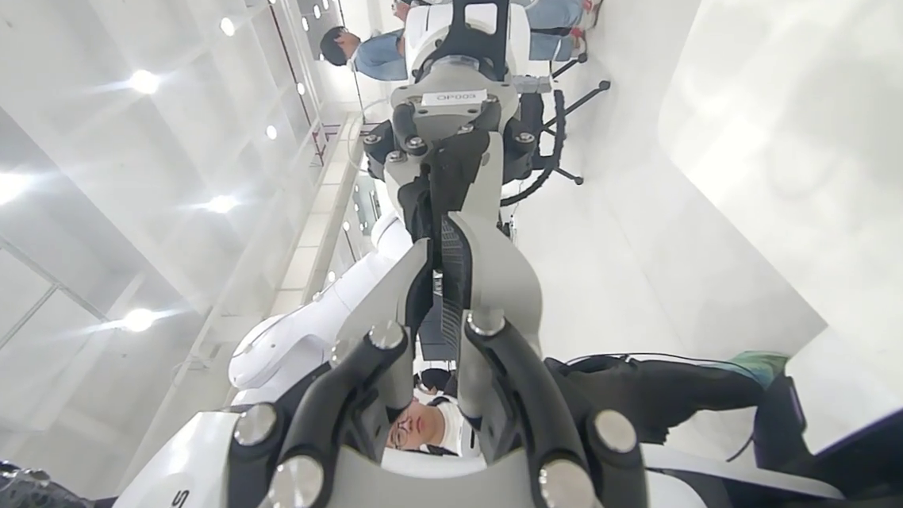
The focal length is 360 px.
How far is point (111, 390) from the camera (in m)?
3.572
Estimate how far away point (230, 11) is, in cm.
464.4
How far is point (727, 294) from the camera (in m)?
1.203
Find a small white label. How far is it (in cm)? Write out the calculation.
Location: (434, 98)
Endpoints: (422, 100), (487, 96)
Size in pixels = sqrt((487 - 422)**2 + (100 - 96)**2) = 65 px
Real size ~ 3.5 cm
Depth = focal length * real size / size in pixels = 360 * 3.5 / 65 = 19.4 cm
